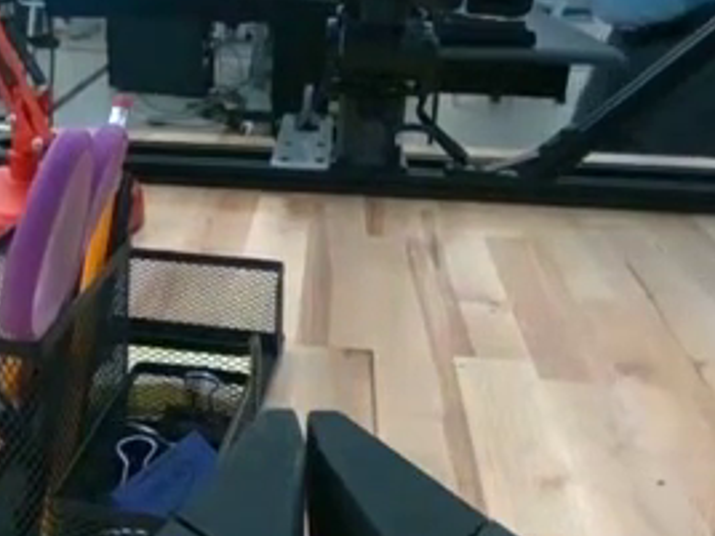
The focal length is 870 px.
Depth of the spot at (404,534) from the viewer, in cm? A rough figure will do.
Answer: 7 centimeters
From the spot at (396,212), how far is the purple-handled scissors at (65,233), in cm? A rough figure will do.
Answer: 46 centimeters
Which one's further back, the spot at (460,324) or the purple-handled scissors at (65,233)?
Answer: the spot at (460,324)
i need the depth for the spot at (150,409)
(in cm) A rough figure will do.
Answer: 35 centimeters
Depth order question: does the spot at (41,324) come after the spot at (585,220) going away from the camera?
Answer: nope
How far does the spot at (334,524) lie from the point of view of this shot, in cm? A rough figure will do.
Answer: 9 centimeters
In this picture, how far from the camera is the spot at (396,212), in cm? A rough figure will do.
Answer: 69 centimeters
